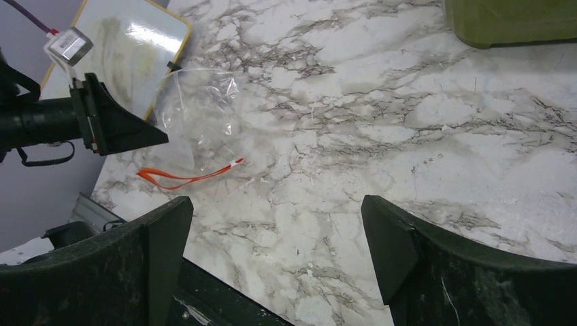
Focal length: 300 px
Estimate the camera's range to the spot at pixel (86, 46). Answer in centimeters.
37.4 centimeters

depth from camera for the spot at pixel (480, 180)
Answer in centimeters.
33.9 centimeters

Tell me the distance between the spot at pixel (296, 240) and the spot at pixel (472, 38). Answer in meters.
0.348 meters

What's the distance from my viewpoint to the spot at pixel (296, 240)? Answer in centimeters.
43.1 centimeters

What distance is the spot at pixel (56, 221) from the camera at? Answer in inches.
28.3 inches

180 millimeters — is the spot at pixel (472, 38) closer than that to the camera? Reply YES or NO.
NO

